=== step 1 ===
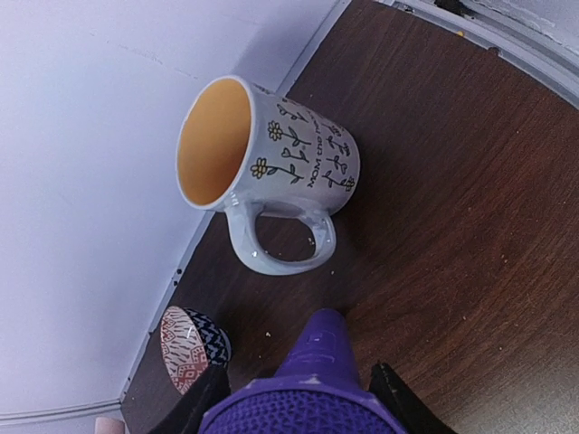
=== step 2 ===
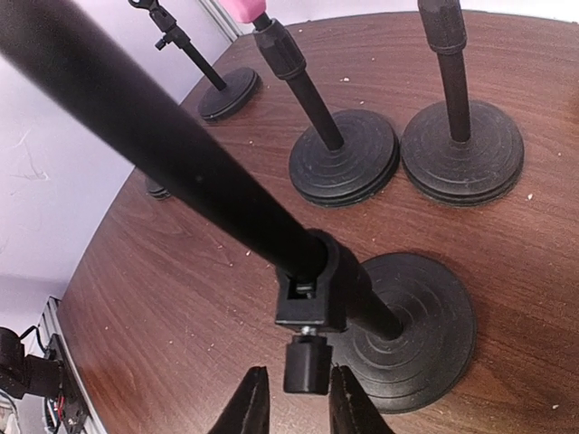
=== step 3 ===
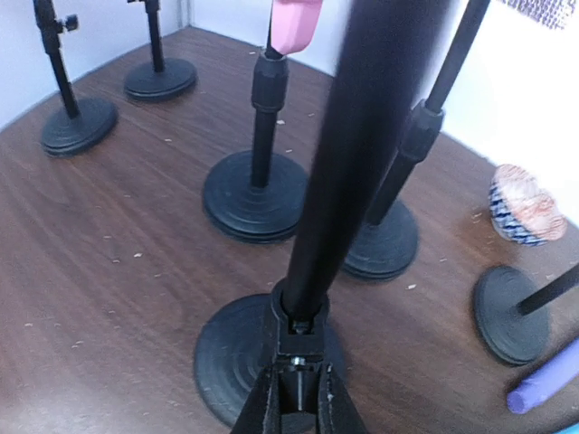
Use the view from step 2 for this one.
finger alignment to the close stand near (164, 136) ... Left by 2 centimeters / up by 8 centimeters.
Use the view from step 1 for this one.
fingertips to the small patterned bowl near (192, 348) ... 32 centimeters.
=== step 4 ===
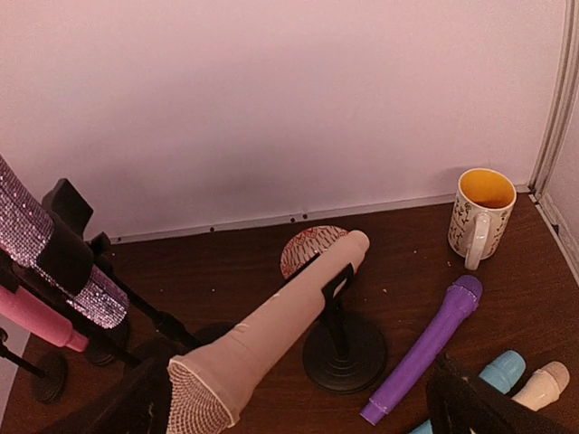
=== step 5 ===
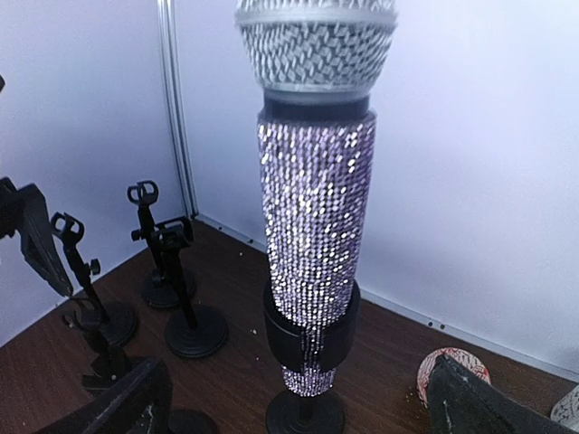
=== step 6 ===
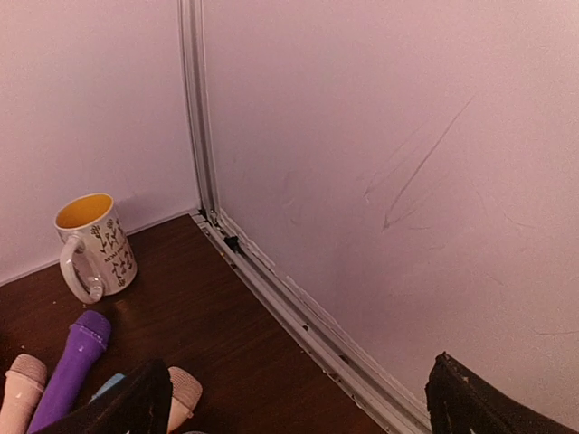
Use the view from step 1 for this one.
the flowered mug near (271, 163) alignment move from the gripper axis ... Left by 1 centimeter / up by 5 centimeters.
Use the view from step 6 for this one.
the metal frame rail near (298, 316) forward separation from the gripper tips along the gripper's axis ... 24 centimeters.
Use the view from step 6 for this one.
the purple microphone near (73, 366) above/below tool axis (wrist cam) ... Down by 15 centimeters.
